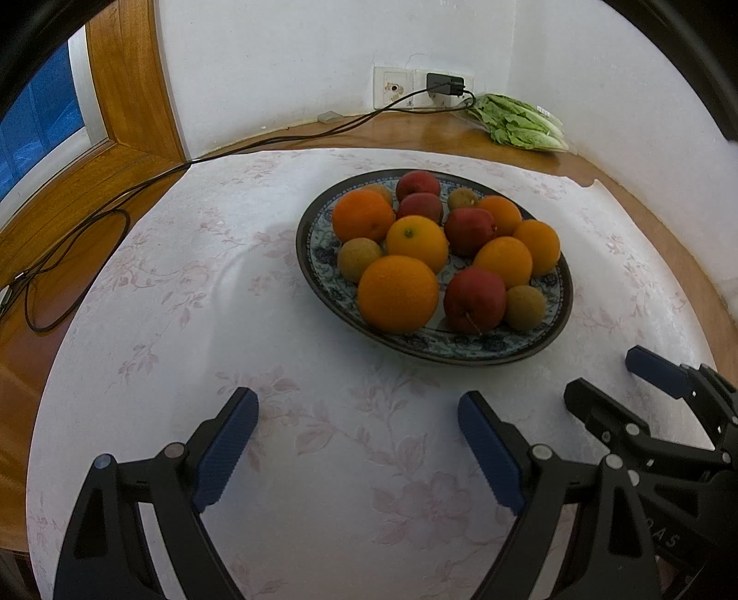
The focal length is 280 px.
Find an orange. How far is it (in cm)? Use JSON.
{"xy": [398, 288], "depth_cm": 11.2}
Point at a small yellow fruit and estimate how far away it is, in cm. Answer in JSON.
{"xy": [357, 253], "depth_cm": 13.8}
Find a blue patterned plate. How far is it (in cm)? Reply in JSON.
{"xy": [434, 342], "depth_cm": 12.5}
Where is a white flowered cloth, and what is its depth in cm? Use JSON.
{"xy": [357, 492], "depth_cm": 9.5}
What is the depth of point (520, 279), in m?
0.127
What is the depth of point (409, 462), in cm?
10.3
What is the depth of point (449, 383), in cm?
12.4
